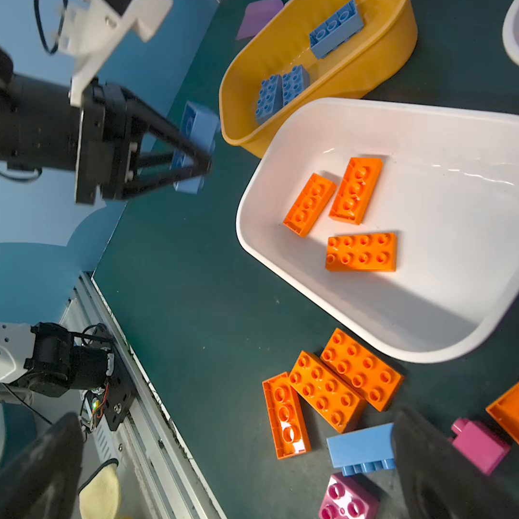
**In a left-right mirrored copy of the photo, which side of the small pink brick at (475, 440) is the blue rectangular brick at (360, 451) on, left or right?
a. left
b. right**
b

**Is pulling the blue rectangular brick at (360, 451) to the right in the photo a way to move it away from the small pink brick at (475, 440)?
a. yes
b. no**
b

